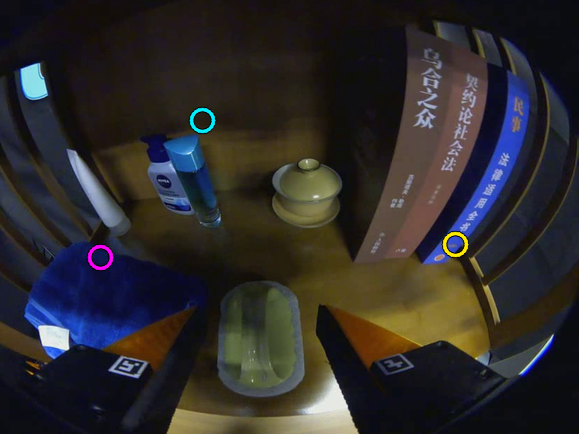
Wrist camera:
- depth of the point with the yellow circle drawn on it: 21 cm
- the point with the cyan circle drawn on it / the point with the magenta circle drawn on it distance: 23 cm
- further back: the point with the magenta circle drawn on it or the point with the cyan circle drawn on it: the point with the cyan circle drawn on it
